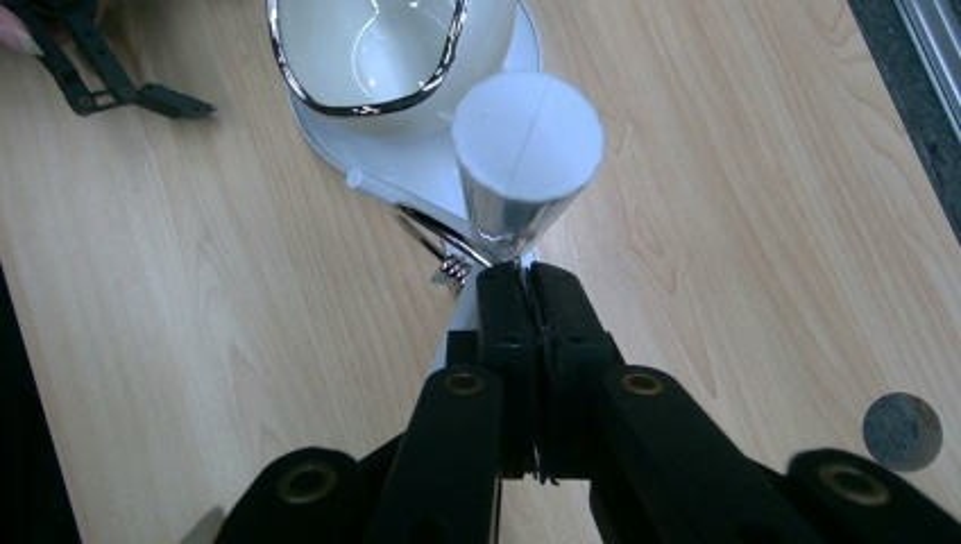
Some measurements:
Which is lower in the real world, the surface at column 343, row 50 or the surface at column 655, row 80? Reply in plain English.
The surface at column 655, row 80 is lower.

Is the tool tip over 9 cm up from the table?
Yes

